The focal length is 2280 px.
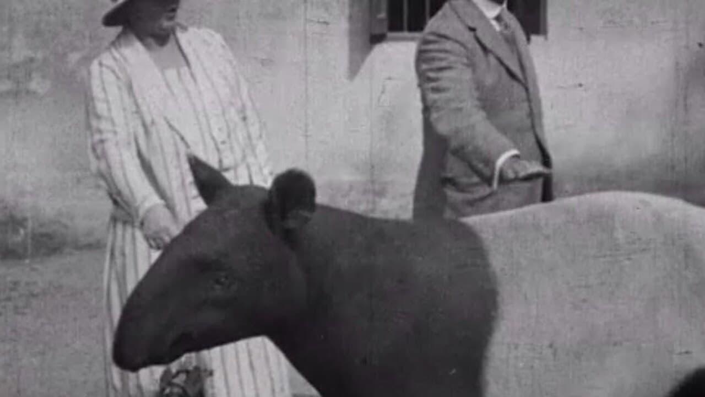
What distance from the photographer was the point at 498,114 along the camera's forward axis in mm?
6812

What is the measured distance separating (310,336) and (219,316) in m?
0.23

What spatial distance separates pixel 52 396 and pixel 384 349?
3745 mm

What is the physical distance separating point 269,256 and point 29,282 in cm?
555

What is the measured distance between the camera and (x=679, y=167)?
35.4 feet

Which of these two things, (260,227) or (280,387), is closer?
(260,227)

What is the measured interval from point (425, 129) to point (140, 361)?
2100 millimetres

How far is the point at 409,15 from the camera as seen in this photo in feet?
35.6

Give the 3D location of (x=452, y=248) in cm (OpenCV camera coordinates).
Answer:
(23, 11, 521)

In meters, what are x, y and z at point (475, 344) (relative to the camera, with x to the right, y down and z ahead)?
(0.28, 0.33, 5.11)

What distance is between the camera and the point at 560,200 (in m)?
5.27

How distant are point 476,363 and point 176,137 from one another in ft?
5.90

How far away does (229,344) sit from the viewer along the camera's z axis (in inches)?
262

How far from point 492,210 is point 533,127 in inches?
16.0

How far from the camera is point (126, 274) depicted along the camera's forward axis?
671 centimetres

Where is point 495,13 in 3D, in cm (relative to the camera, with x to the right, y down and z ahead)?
(43, -56, 686)

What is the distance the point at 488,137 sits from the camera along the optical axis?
20.6ft

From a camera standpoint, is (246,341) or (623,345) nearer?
(623,345)

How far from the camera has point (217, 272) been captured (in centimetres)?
502

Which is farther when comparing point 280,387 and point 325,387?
point 280,387

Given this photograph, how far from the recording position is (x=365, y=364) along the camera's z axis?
16.9ft
